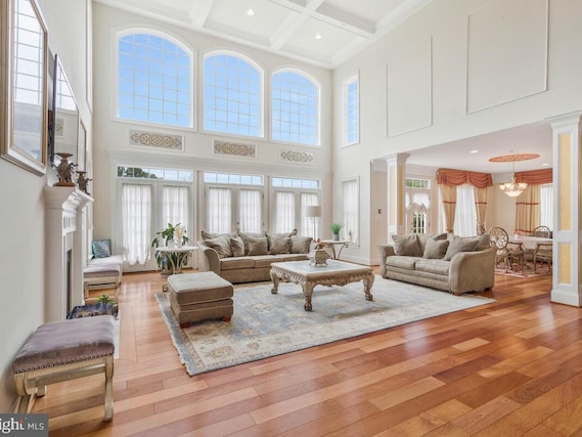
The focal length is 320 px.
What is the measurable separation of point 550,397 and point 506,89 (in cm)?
460

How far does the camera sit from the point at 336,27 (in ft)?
23.9

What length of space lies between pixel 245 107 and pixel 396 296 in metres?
5.78

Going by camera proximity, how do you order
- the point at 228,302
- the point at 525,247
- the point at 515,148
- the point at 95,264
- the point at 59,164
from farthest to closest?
the point at 525,247 > the point at 515,148 > the point at 95,264 > the point at 228,302 > the point at 59,164

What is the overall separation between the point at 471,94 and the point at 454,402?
5.16 m

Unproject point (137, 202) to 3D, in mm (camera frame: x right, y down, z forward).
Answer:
(-3124, -334, 6704)

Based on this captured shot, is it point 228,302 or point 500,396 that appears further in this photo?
point 228,302

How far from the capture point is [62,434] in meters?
1.79

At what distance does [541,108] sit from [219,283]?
5.03 meters

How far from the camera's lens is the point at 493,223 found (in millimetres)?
10352

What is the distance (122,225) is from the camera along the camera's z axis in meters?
6.55

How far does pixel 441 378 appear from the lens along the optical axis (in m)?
2.29

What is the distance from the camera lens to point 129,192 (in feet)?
21.8

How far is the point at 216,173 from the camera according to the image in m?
7.49

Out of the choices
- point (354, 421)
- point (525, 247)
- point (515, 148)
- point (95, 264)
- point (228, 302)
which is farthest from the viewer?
point (525, 247)

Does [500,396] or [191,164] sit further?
[191,164]

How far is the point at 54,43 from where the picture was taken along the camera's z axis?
2.93 metres

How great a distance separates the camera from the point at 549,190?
8.93 meters

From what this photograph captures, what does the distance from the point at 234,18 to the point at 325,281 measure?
6.29 metres

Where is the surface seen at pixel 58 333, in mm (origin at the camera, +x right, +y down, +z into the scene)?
(-1411, 698, 2020)

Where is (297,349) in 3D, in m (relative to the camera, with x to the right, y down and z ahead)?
(0.06, 1.16, 2.83)

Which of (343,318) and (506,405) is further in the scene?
(343,318)

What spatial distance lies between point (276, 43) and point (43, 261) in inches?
282
